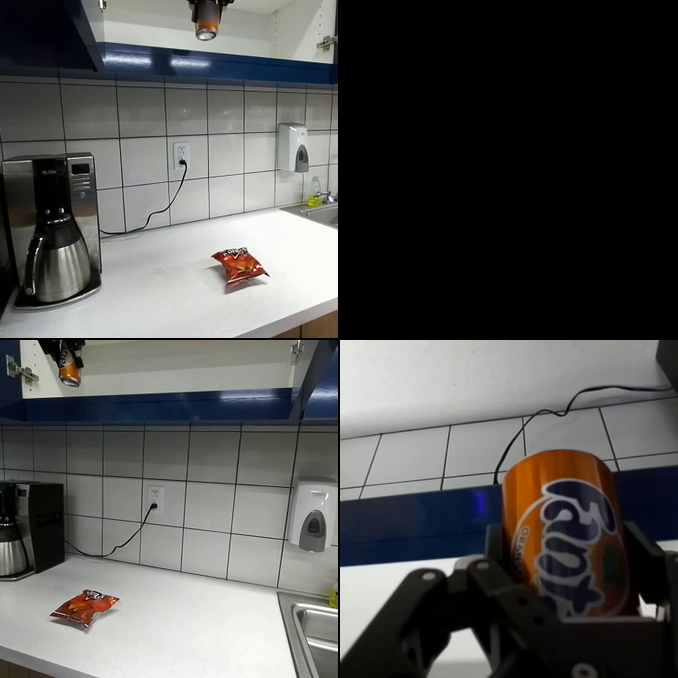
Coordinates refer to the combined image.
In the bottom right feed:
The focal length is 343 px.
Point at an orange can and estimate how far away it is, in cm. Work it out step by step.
Pixel: (566, 527)
Edge pixels: (509, 550), (622, 526)
Size in pixels = √((622 − 509)² + (550 − 526)²) = 116 px
Actual size ≈ 4.9 cm
Distance = focal length × actual size / size in pixels = 343 × 4.9 / 116 = 14.5 cm
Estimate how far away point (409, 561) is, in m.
0.268
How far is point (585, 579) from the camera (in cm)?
12.5
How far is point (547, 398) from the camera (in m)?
0.891
